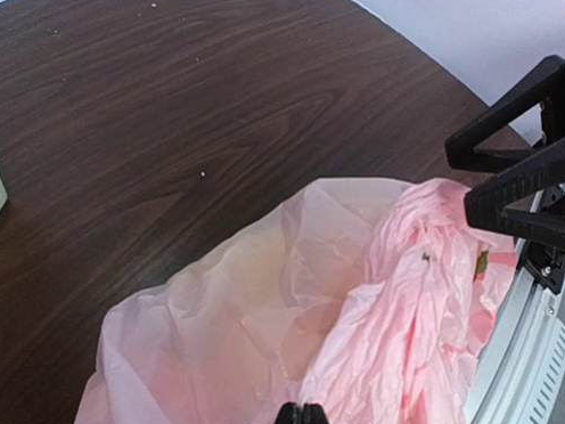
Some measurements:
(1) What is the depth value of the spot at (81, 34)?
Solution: Around 38cm
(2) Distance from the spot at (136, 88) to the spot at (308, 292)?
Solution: Around 28cm
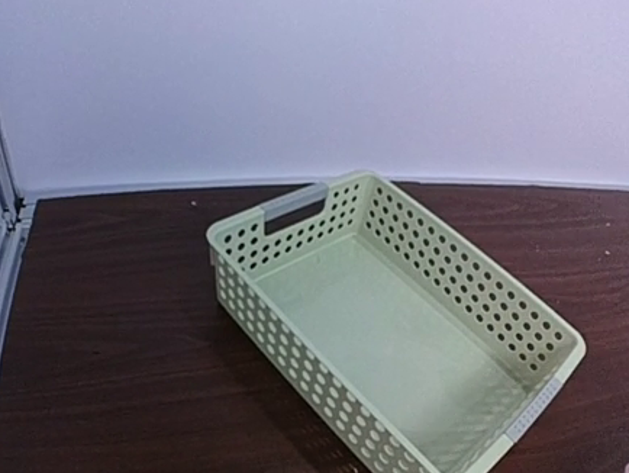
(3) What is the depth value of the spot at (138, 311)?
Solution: Around 44cm
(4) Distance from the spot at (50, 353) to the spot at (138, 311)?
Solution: Around 9cm
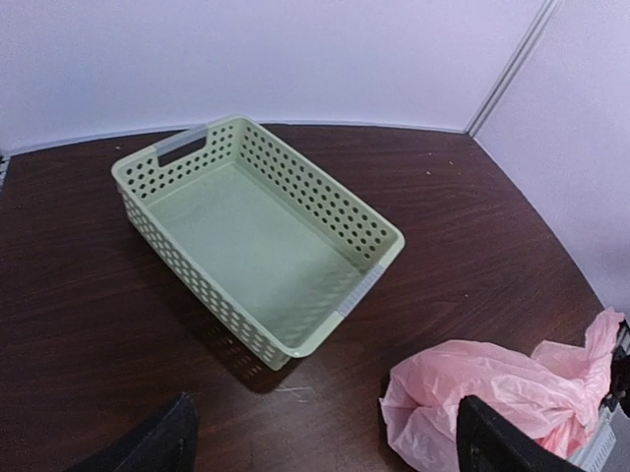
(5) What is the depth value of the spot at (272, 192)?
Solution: Around 47cm
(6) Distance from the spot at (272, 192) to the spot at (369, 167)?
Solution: Around 21cm
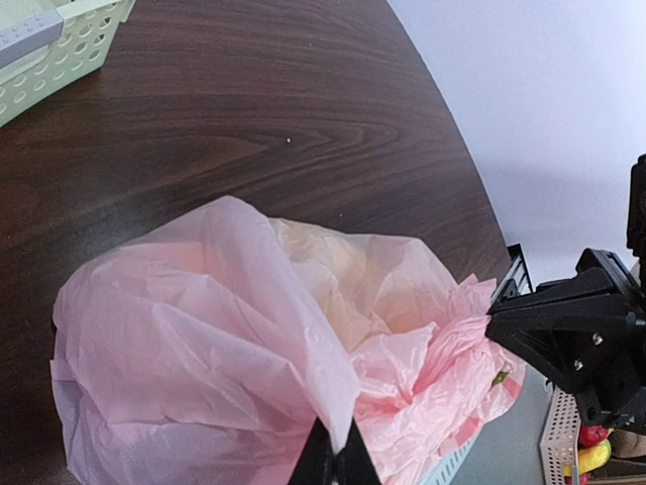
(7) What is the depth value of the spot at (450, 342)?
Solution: Around 15cm
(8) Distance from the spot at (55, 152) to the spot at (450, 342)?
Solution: Around 25cm
